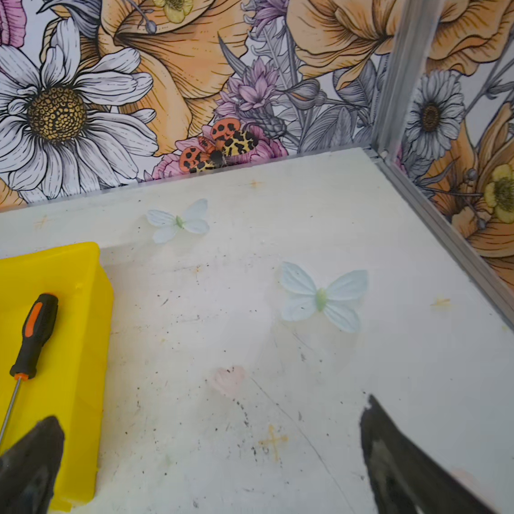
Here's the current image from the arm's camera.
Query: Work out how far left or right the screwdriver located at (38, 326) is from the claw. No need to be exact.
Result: 8 in left
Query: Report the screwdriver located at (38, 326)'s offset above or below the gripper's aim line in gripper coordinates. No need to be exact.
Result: 5 in down
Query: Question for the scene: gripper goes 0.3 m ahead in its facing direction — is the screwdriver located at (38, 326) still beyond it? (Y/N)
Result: N
